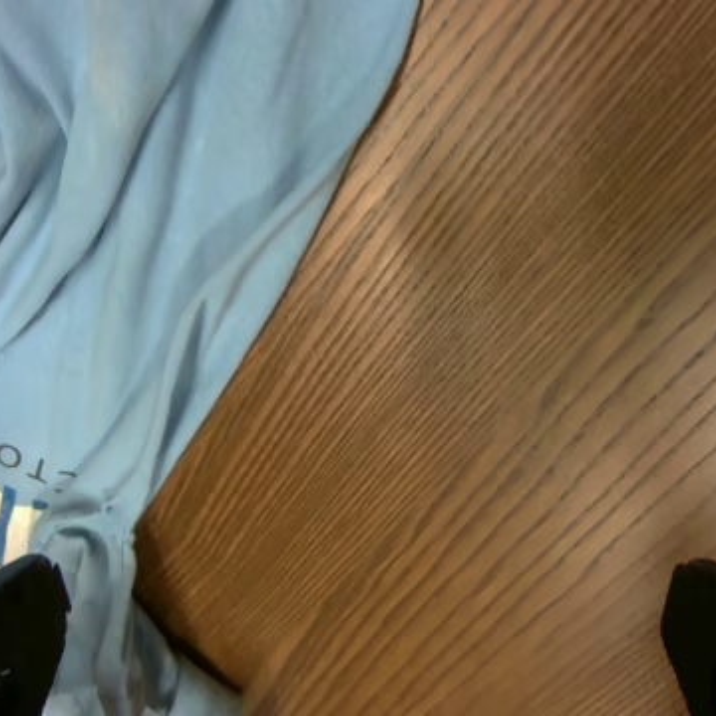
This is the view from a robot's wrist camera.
Operator: Quick sanity check: is the cloth seen at (8, 289) closer than 120 mm to the end effector tips? (yes/no)
Robot: no
